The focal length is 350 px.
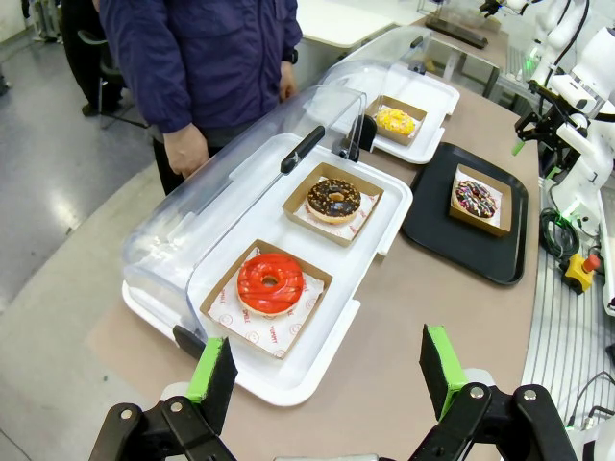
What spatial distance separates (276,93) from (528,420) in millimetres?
756

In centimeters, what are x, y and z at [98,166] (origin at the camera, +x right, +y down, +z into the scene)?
(-124.4, -47.2, 169.6)

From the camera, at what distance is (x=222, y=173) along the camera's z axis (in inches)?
20.21

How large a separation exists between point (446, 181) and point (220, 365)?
2.220ft

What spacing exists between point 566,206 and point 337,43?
89.3 centimetres

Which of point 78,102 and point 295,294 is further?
point 78,102

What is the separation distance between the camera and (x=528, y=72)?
167.2 cm

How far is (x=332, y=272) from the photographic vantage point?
51.7cm

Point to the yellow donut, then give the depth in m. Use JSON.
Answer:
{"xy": [394, 121], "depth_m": 0.741}

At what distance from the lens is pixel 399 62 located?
2.637ft

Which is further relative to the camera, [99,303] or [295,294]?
[99,303]

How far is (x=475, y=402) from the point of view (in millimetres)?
85

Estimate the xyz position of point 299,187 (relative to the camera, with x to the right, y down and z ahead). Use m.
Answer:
(-0.026, -0.103, 0.579)

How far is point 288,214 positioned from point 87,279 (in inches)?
48.04

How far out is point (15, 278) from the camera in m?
1.231

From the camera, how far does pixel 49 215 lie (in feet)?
4.800

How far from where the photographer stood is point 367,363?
1.481 ft
